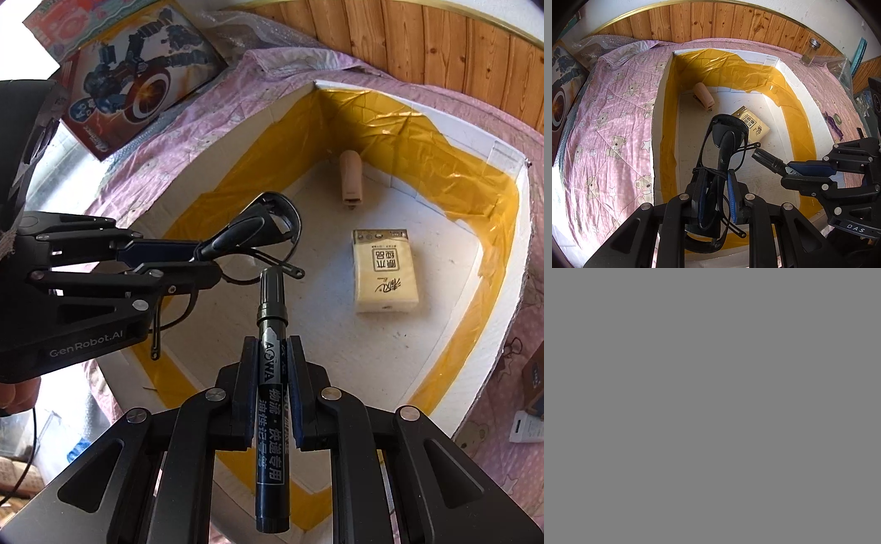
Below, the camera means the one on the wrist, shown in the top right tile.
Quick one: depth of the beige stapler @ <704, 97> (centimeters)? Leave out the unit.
25.1
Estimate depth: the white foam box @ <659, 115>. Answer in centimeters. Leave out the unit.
13.8
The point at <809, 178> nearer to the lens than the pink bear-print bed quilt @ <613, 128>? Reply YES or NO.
YES
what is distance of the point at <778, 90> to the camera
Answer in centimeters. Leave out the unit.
24.7
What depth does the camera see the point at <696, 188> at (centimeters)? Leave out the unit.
8.9
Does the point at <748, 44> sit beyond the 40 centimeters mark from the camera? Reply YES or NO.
YES
